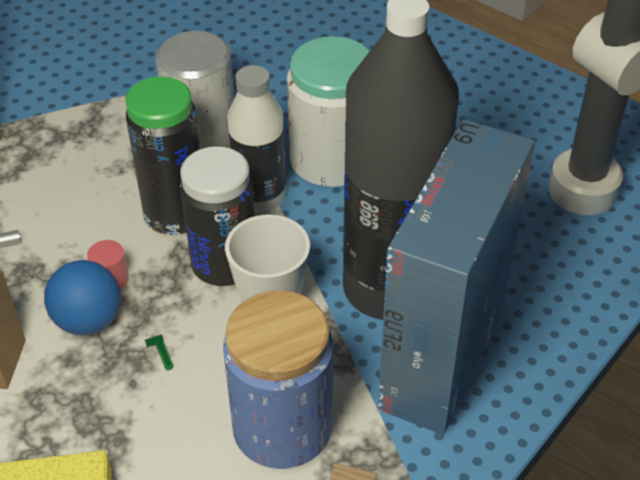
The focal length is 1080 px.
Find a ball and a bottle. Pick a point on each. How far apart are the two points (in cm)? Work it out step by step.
Ball: pixel (82, 297), depth ≈ 92.6 cm
Bottle: pixel (259, 136), depth ≈ 100.0 cm
Offset across the image ≈ 20.6 cm
Depth offset = 100.0 - 92.6 = 7.4 cm
Distance = sqrt(offset across the image^2 + depth offset^2) = sqrt(20.6^2 + 7.4^2) = 21.9 cm
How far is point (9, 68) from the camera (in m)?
1.230
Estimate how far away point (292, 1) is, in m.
1.315
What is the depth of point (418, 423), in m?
0.904
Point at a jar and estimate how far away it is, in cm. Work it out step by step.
Pixel: (320, 107)
Opposite edges: (306, 179), (333, 37)
Size in the image = sqrt((333 - 306)^2 + (179 - 37)^2) = 145 px
Physical size ≈ 14.3 cm
Distance = focal length * physical size / size in the image = 1080 * 14.3 / 145 = 106.5 cm
